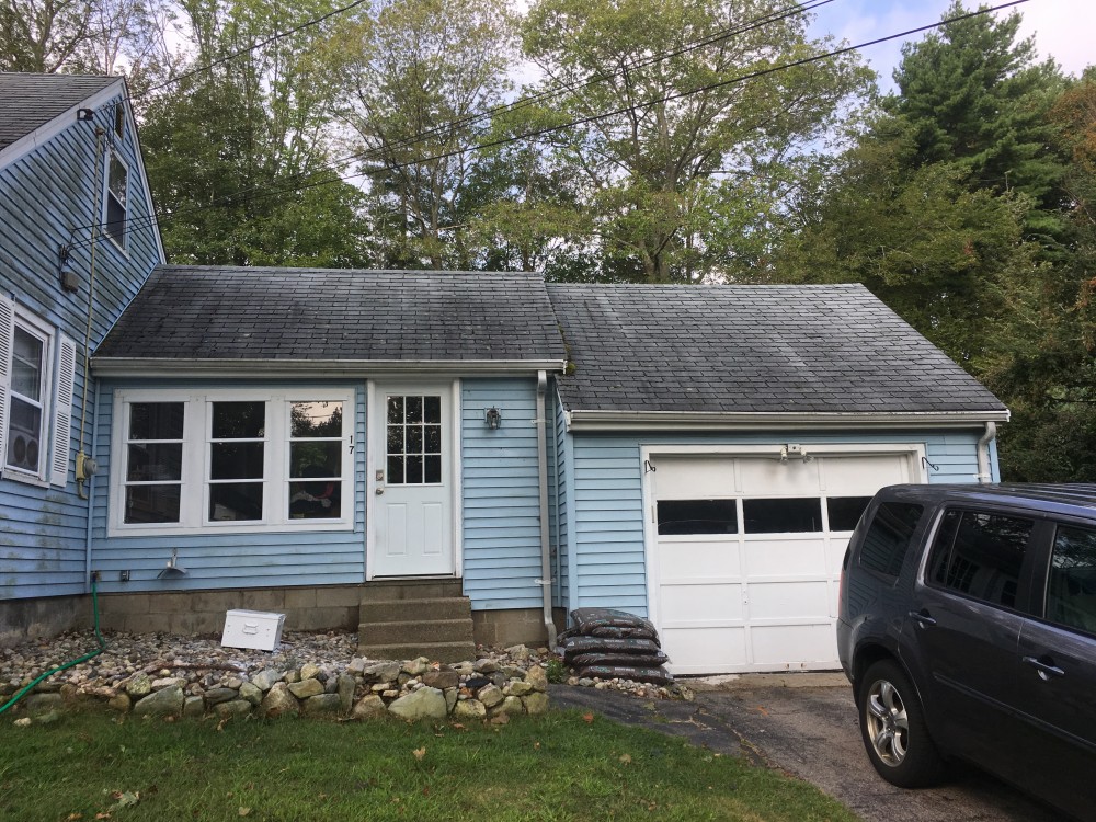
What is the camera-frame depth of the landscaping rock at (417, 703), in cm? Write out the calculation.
Edges: (387, 708), (447, 705)
Real size parallel to the image plane ≈ 37.1 cm
Apparent size = √((447 - 387)² + (708 - 705)²) = 60 px
Focal length ≈ 830 px
Distance = focal length × real size / apparent size = 830 × 37.1 / 60 = 513.2 cm
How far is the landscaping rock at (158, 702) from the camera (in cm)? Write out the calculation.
Edges: (135, 703), (184, 700)
Real size parallel to the image plane ≈ 29.8 cm
Apparent size = √((184 - 135)² + (703 - 700)²) = 49 px
Distance = focal length × real size / apparent size = 830 × 29.8 / 49 = 504.8 cm
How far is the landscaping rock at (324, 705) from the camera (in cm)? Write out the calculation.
Edges: (303, 706), (340, 701)
Real size parallel to the image plane ≈ 23.8 cm
Apparent size = √((340 - 303)² + (706 - 701)²) = 37 px
Distance = focal length × real size / apparent size = 830 × 23.8 / 37 = 533.9 cm
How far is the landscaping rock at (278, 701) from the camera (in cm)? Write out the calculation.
Edges: (260, 704), (299, 704)
Real size parallel to the image plane ≈ 24.1 cm
Apparent size = 299 - 260 = 39 px
Distance = focal length × real size / apparent size = 830 × 24.1 / 39 = 512.9 cm
